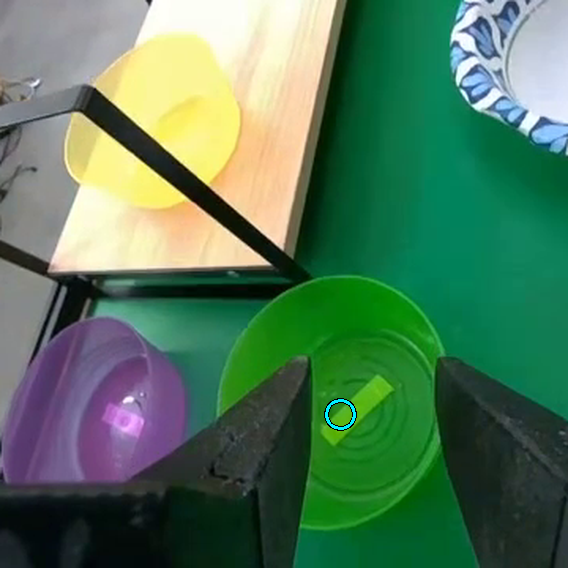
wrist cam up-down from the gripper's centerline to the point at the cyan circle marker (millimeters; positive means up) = -104
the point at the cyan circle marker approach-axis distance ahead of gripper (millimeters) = 142
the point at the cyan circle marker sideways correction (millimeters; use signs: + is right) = -4
